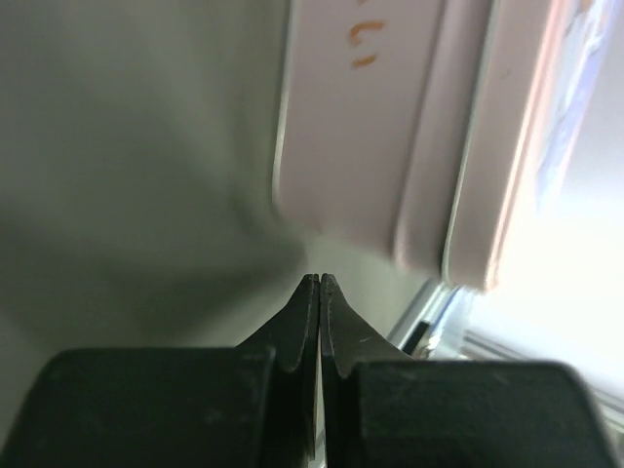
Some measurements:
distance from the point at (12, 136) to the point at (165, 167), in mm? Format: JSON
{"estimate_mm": 29}
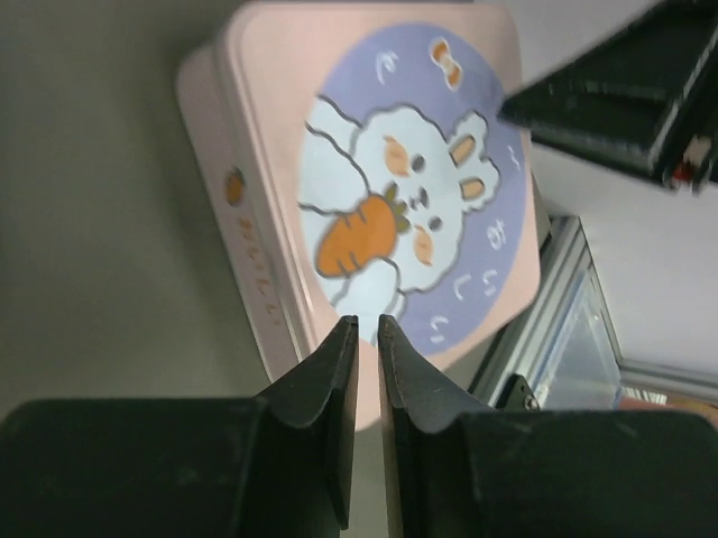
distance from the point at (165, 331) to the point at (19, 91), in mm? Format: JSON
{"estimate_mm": 102}
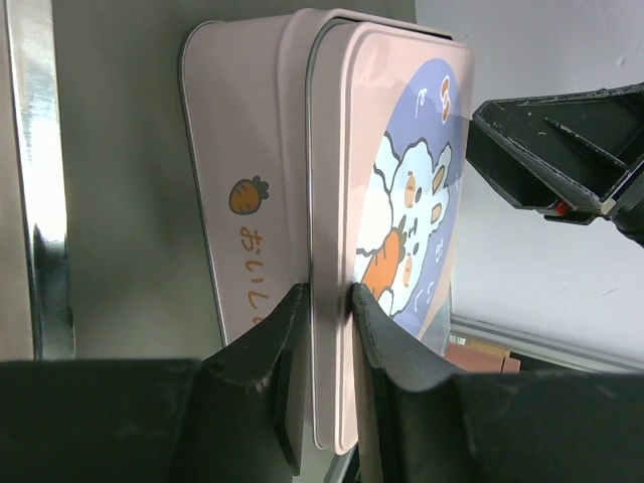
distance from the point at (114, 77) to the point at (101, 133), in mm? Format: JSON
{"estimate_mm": 17}
